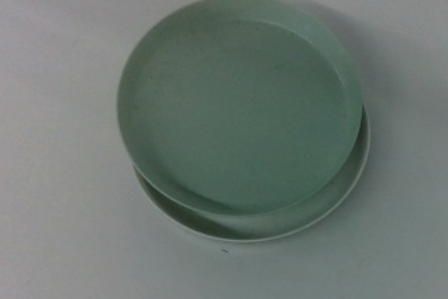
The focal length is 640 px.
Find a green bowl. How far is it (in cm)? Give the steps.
Position in the image: (240, 105)
Opposite edges: (122, 137), (362, 97)
Apparent size = sqrt((362 - 122)**2 + (137 - 97)**2) = 243 px
Real size ~ 18.6 cm
Distance = focal length * real size / apparent size = 640 * 18.6 / 243 = 49.0 cm
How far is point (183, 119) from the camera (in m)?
0.51
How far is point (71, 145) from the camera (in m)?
0.52
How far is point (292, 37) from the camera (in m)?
0.55
